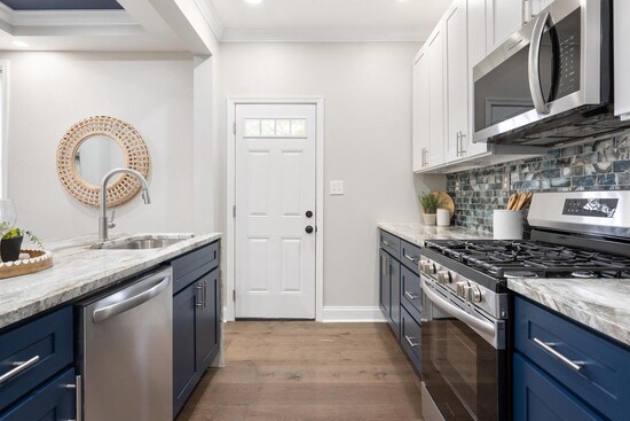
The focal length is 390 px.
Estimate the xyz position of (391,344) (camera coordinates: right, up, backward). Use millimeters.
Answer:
(589, -1040, -3026)

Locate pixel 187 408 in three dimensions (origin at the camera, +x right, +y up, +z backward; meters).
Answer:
(-0.69, -1.07, -2.08)

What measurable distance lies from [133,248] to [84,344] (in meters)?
1.43

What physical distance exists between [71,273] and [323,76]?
116 inches

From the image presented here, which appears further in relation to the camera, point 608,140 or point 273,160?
point 273,160

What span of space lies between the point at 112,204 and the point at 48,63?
4.72 ft

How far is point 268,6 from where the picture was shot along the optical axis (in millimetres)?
3140

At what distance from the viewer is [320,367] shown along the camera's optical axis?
261 cm

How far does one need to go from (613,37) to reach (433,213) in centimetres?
227

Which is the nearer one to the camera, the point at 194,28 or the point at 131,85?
the point at 194,28

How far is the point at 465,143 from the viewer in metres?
2.35

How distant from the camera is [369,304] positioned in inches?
143

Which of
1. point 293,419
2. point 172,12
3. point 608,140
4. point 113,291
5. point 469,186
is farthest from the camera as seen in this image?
point 469,186

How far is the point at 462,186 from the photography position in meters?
3.33

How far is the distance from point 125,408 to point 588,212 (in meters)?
1.84

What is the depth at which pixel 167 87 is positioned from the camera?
367 centimetres

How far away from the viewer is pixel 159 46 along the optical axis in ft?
11.6

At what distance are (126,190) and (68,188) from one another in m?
0.55

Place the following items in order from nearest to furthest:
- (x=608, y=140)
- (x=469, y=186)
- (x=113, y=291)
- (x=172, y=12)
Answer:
(x=113, y=291) → (x=608, y=140) → (x=172, y=12) → (x=469, y=186)

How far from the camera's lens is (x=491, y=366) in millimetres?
1165

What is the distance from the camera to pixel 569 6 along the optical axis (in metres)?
1.34

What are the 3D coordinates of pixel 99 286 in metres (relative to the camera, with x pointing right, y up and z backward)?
(-0.64, -0.22, -1.15)

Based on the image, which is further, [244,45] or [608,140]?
[244,45]
